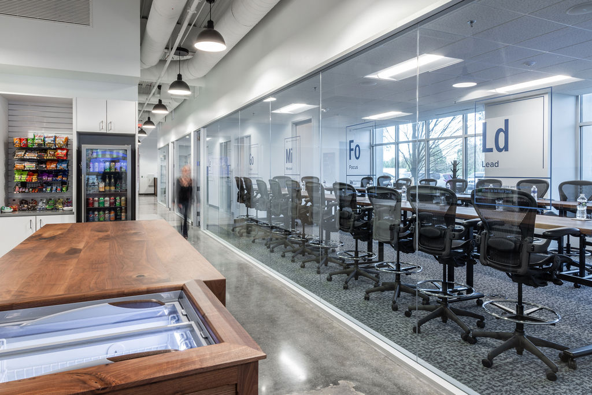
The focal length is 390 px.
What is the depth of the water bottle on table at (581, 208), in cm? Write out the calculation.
Edges: (582, 193), (580, 220)
True size ≈ 15.3 cm
Apparent size = √((582 - 580)² + (220 - 193)²) = 27 px
Distance = focal length · true size / apparent size = 390 · 15.3 / 27 = 221.0 cm
